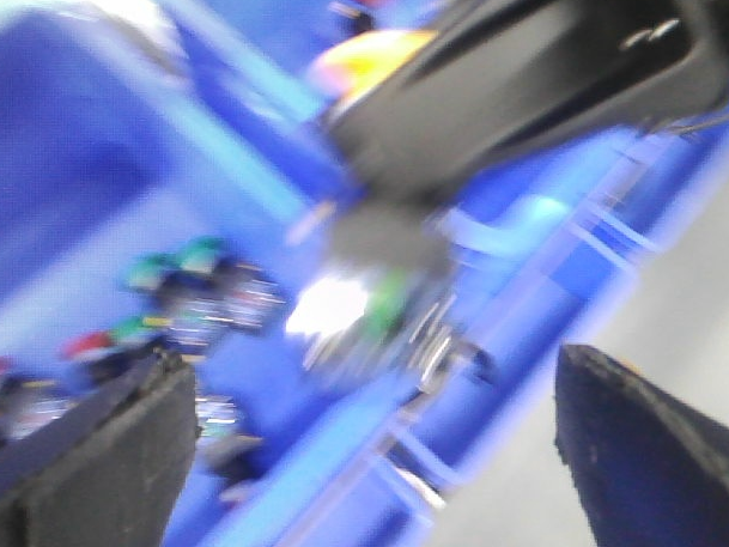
### How far is the point at x=259, y=95 from where the picture was taken (cm)?
Around 34.9 cm.

### Can you tell how far the point at x=200, y=48 is from the camera (cm)?
Its depth is about 36.5 cm.

### In this picture, how far from the camera is the point at x=474, y=104 (cm)?
12.3 cm, roughly.

### How much distance separates the camera from the point at x=663, y=391 (cm)?
8.8 cm or so.

### Tell me if the point at x=214, y=389 is nearer to the camera than 33 cm.
No.

